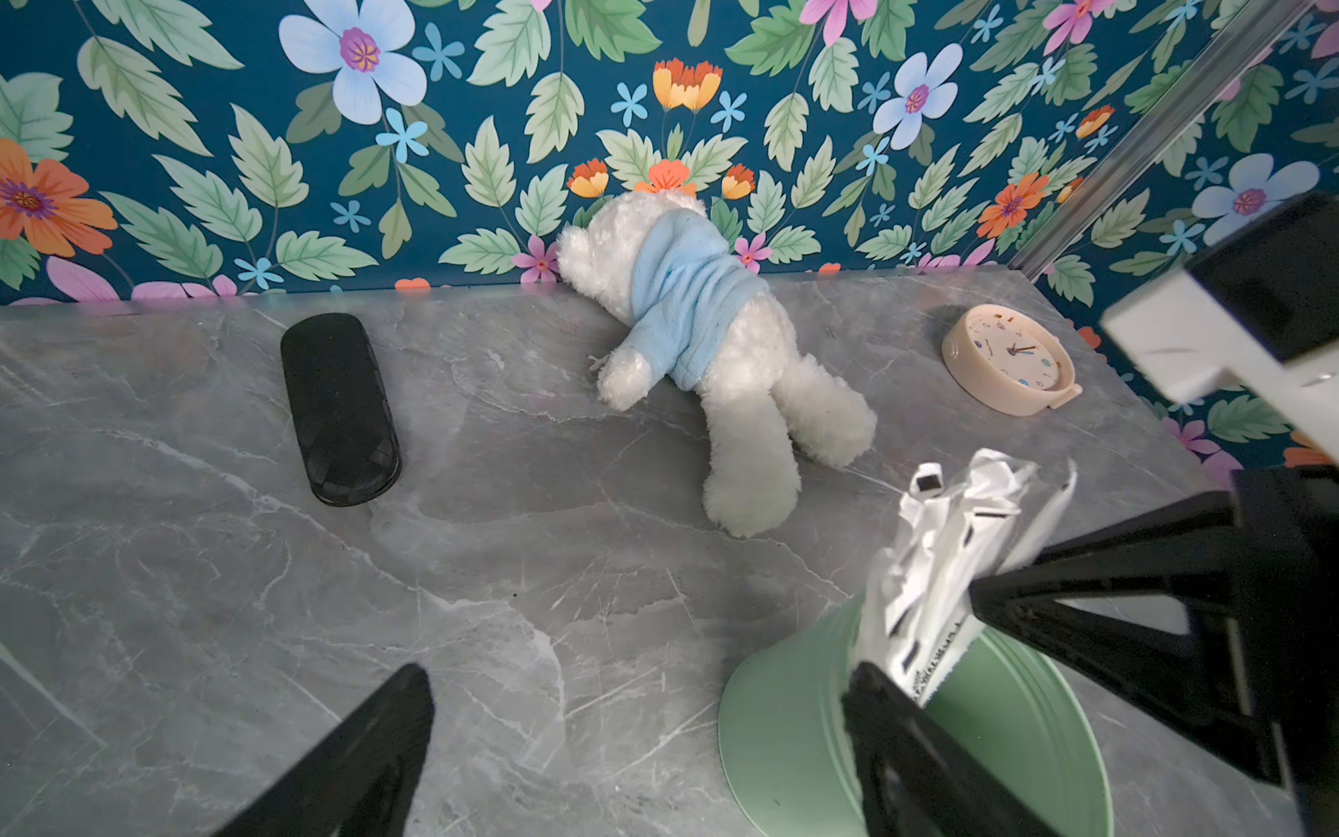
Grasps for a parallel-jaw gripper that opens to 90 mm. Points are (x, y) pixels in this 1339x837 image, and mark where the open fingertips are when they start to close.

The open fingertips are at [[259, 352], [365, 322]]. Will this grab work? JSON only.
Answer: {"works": false, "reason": "slips"}

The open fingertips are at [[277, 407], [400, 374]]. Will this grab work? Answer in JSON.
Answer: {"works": true}

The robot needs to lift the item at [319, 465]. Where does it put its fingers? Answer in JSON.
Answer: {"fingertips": [[285, 431], [403, 398]]}

